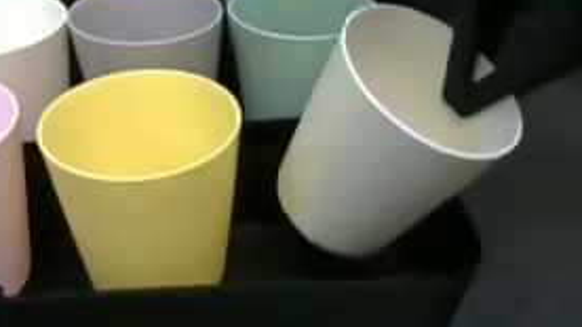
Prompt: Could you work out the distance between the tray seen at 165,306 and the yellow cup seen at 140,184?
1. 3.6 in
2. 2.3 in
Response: 2

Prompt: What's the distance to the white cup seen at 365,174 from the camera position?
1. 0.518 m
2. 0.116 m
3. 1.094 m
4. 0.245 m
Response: 4

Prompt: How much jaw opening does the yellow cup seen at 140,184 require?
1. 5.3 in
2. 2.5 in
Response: 2

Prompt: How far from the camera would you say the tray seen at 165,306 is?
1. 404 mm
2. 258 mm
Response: 2

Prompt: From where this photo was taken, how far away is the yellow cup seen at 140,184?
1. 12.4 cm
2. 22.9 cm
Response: 2

